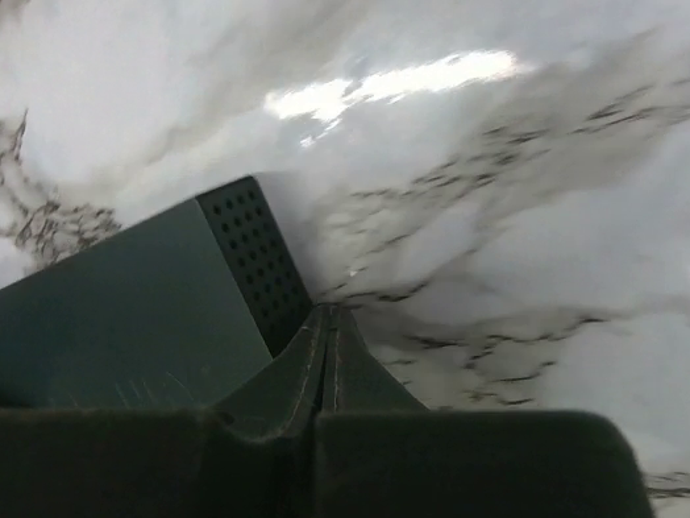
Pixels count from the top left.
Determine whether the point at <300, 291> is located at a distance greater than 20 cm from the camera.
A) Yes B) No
B) No
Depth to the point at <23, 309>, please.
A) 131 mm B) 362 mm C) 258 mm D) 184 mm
D) 184 mm
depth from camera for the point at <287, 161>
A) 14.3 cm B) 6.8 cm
A) 14.3 cm
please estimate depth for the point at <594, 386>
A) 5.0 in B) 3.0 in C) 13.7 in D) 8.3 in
A) 5.0 in
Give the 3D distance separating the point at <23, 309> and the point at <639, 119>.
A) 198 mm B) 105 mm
A) 198 mm
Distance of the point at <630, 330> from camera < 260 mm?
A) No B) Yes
B) Yes
